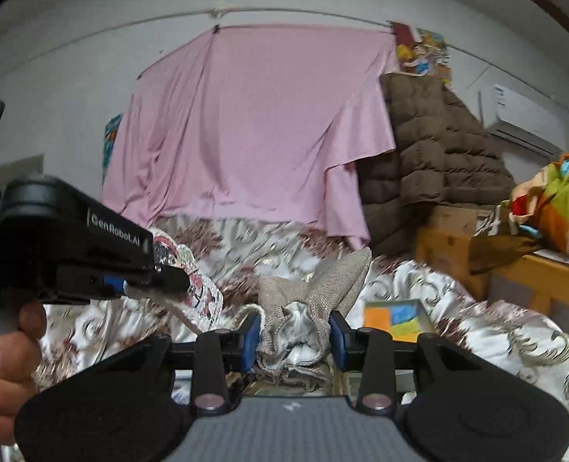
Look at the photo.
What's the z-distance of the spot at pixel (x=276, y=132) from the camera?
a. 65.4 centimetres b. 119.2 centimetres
b. 119.2 centimetres
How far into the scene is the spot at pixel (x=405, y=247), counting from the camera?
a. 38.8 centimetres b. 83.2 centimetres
b. 83.2 centimetres
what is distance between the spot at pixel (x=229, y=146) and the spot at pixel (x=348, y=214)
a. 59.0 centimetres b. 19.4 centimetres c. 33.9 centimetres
a. 59.0 centimetres
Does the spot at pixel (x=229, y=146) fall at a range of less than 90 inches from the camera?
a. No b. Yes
b. Yes
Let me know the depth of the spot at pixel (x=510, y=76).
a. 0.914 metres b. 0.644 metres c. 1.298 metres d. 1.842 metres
c. 1.298 metres
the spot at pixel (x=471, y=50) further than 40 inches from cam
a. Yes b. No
a. Yes
